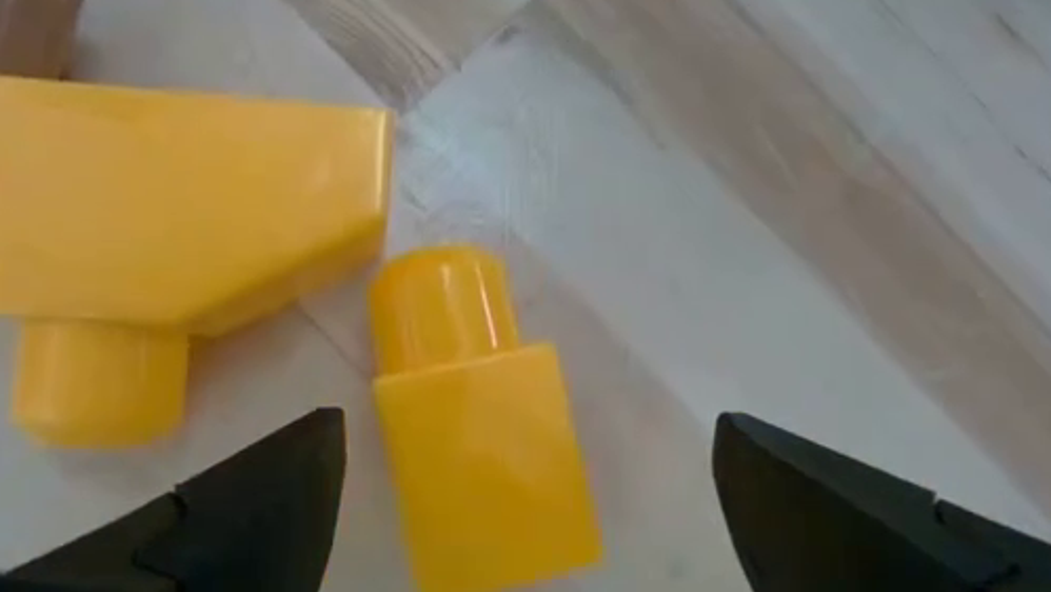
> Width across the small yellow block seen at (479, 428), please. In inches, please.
about 1.2in
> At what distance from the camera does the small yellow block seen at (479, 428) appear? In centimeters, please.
about 11.2cm
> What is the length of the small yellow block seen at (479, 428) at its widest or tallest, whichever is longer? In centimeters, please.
about 5.9cm
